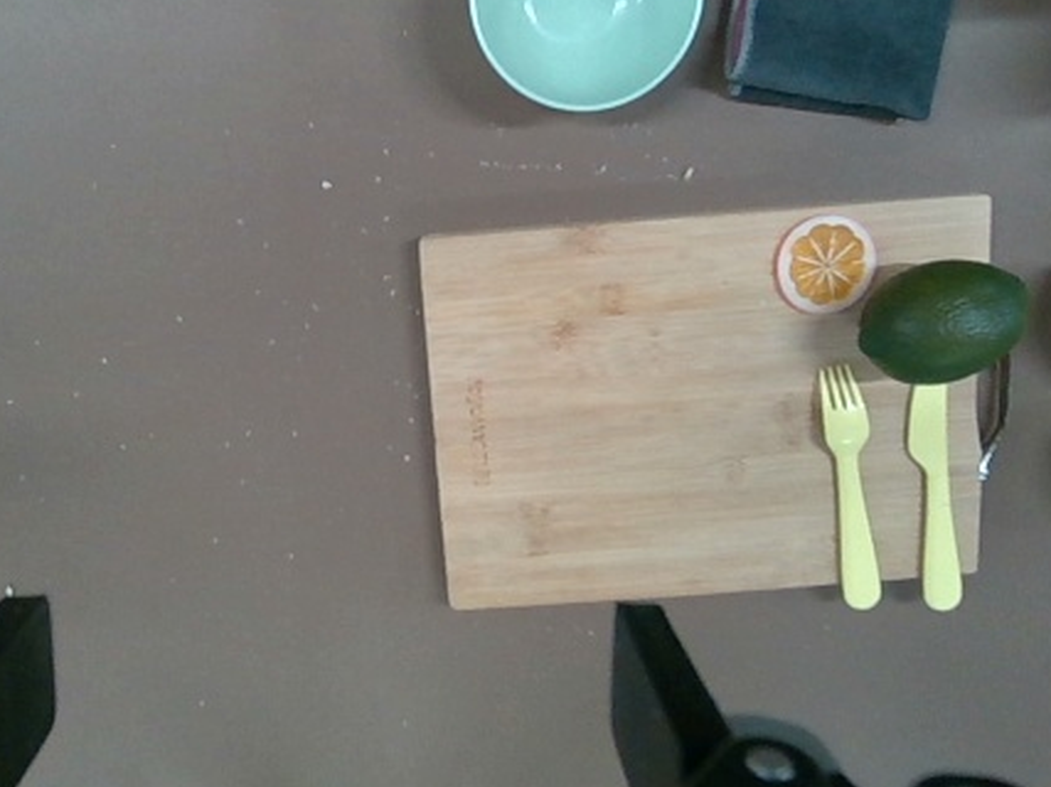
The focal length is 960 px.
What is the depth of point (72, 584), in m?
0.617
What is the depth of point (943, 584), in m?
0.575
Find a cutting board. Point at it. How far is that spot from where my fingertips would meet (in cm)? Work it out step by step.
Where the fingertips would meet: at (342, 626), depth ≈ 16.4 cm
Cutting board: at (626, 404), depth ≈ 56.5 cm
Ahead = object depth - fingertip depth = 56.5 - 16.4 = 40.1 cm
Right of the fingertips ≈ 14.2 cm
Down from the fingertips ≈ 1.4 cm
Straight-line distance = √(ahead² + right² + down²) = √(40.1² + 14.2² + 1.4²) = 42.6 cm
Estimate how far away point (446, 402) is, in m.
0.569
